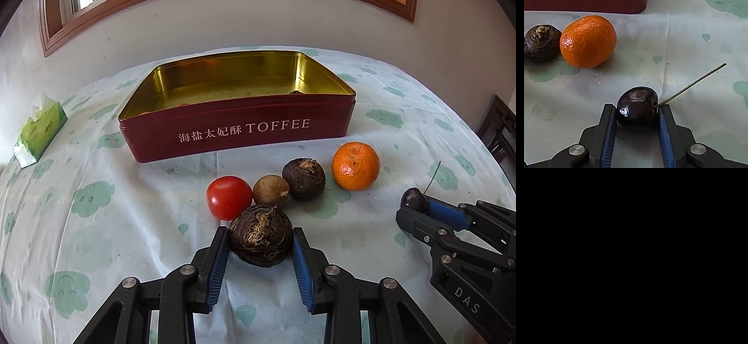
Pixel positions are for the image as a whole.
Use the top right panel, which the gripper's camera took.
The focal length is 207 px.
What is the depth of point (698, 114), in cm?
12.9
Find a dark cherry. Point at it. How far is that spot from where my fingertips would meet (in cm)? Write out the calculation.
Where the fingertips would meet: pixel (638, 115), depth ≈ 12.9 cm
Dark cherry: pixel (637, 106), depth ≈ 11.3 cm
Ahead = object depth - fingertip depth = 11.3 - 12.9 = -1.6 cm
Right of the fingertips ≈ -0.1 cm
Down from the fingertips ≈ -1.0 cm
Total distance = √(ahead² + right² + down²) = √((-1.6)² + (-0.1)² + (-1.0)²) = 1.9 cm
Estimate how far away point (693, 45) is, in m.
0.169
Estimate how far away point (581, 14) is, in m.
0.200
